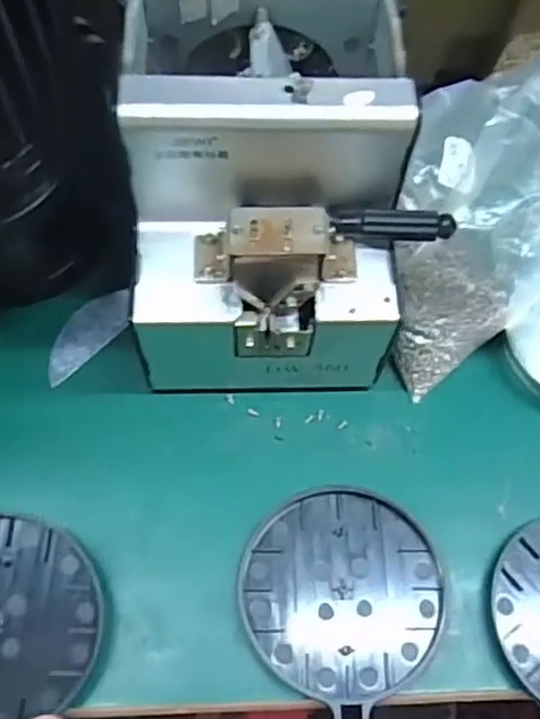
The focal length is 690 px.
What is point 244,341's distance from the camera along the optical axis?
329mm

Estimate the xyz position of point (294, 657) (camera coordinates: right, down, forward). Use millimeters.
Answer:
(11, 139, 317)

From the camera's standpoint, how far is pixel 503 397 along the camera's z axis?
39.1 centimetres

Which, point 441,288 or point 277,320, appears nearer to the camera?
point 277,320

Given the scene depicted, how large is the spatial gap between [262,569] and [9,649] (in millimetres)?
122

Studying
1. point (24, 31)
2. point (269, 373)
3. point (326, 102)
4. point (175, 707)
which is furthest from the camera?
point (269, 373)

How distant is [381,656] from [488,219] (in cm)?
22.6

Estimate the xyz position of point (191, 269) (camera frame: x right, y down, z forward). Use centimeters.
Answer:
(-3.7, -4.2, 32.3)

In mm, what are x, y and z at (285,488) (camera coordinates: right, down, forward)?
(8, 68, 361)

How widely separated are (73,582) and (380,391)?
189 mm

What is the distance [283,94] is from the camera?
0.937ft

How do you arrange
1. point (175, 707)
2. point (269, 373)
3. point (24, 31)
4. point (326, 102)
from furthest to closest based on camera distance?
point (269, 373)
point (175, 707)
point (326, 102)
point (24, 31)

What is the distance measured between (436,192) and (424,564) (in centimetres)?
19.9

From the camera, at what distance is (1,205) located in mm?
324

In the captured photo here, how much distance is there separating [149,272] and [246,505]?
5.08 inches

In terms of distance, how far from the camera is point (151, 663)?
1.049 feet

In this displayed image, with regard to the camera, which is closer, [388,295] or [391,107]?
[391,107]

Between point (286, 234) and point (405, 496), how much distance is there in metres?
0.153

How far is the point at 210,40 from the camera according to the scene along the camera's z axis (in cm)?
34.7

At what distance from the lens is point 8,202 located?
32.3 cm

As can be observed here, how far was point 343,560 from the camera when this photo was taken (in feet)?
1.124

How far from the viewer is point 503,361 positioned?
39.7 cm

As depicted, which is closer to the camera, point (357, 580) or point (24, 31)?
point (24, 31)
